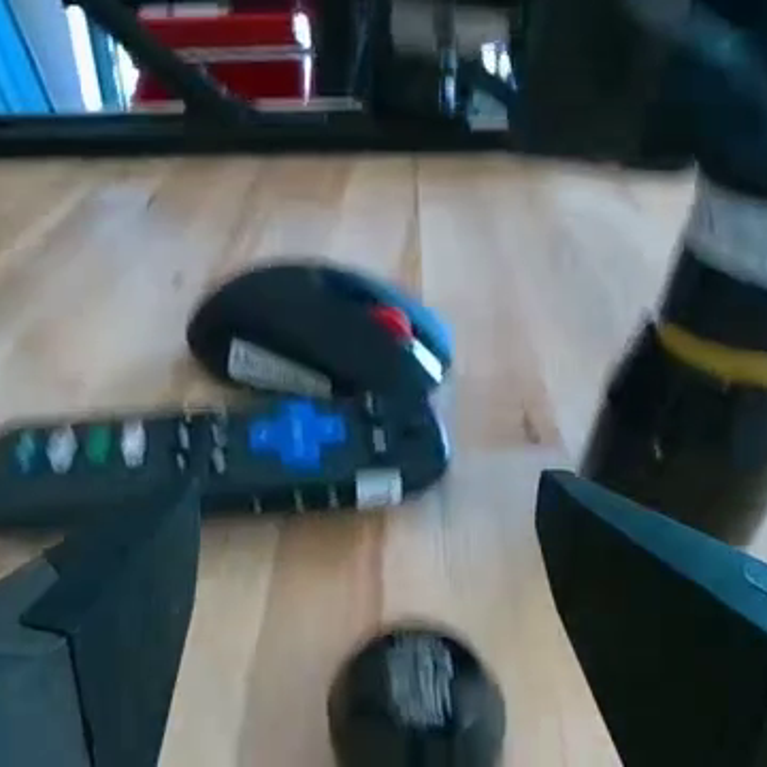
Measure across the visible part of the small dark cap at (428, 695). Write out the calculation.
Real size ≈ 3.4 cm
Edges: (331, 695), (501, 695)
Size in the image = 501 - 331 = 170 px
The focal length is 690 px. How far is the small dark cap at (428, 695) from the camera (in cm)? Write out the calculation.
Distance = focal length × real size / size in the image = 690 × 3.4 / 170 = 13.8 cm
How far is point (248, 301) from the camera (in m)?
0.24
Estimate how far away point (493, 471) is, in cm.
20.9
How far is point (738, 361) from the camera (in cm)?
15.0
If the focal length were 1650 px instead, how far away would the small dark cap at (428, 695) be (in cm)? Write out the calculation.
Distance = focal length × real size / size in the image = 1650 × 3.4 / 170 = 33.0 cm
